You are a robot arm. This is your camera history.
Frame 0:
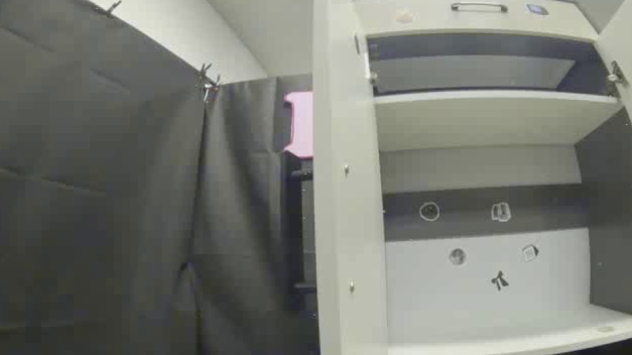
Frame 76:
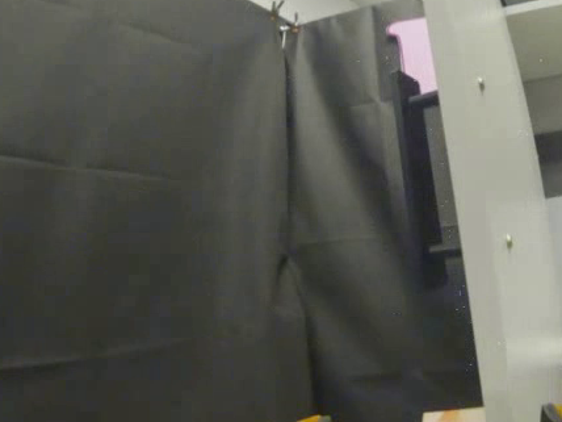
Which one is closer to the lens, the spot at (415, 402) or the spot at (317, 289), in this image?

the spot at (415, 402)

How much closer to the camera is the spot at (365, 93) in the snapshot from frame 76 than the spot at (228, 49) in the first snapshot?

118.8 centimetres

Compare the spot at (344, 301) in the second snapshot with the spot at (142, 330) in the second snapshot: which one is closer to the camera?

the spot at (142, 330) in the second snapshot

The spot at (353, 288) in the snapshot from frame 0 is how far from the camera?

22.1 centimetres

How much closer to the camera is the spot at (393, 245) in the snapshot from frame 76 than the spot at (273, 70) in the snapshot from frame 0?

217.5 centimetres

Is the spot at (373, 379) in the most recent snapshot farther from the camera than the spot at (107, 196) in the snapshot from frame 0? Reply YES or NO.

YES

